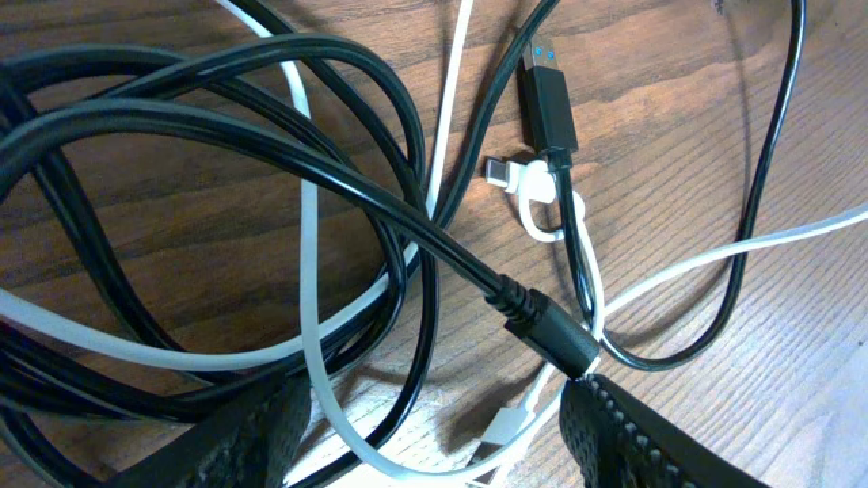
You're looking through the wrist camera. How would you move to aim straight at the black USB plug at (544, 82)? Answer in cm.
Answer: right 3.5, up 5.7
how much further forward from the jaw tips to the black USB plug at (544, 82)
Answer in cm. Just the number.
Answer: 7.9
